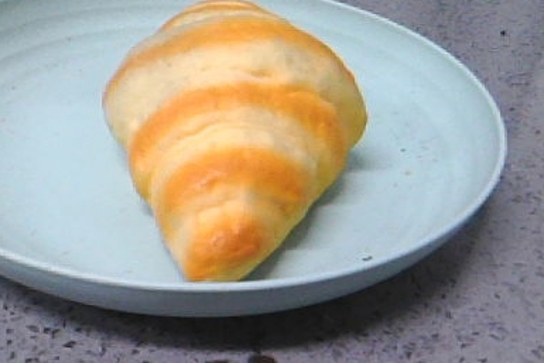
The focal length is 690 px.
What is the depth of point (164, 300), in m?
0.162
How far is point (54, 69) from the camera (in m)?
0.281
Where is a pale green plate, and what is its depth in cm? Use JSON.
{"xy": [2, 202], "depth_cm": 21.4}
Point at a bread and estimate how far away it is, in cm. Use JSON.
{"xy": [233, 133], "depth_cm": 19.2}
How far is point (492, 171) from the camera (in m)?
0.203
